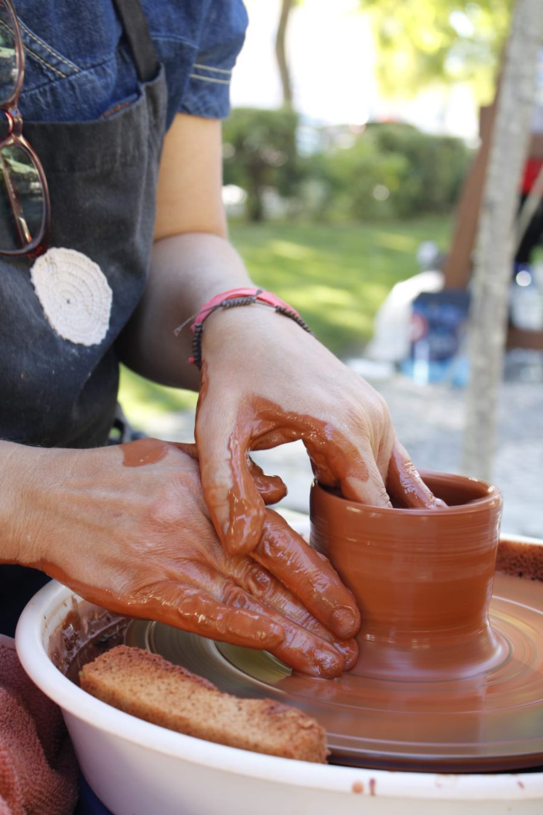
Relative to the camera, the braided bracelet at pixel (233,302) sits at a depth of 69 cm.
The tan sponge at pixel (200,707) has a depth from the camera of 59 cm.
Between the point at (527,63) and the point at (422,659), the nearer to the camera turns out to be the point at (422,659).
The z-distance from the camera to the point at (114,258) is 72 cm.
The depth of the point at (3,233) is 68 cm.
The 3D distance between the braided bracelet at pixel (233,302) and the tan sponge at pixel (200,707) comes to 22 cm.
